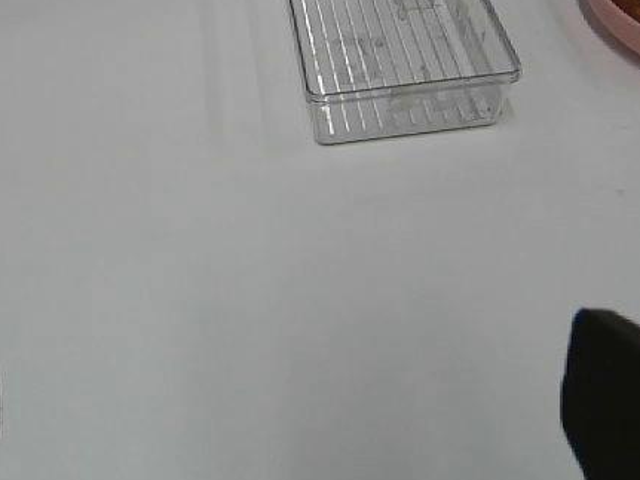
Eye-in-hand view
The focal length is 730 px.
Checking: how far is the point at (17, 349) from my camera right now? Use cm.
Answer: 39.5
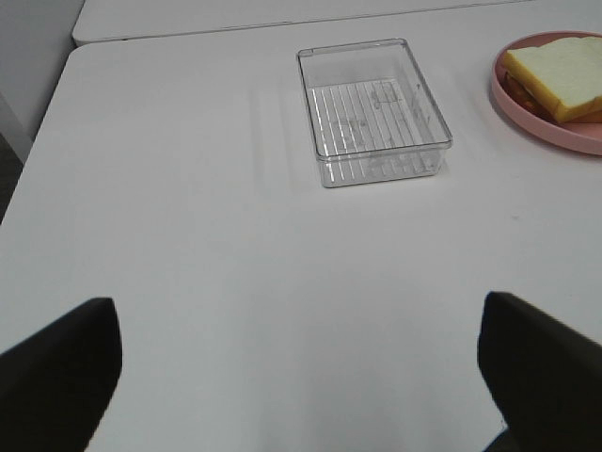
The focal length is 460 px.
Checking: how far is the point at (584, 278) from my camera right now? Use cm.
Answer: 40.0
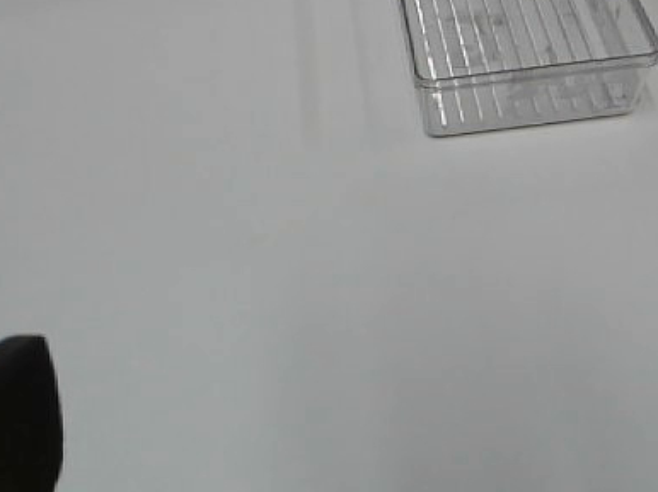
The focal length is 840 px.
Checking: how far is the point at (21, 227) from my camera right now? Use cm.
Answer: 46.6
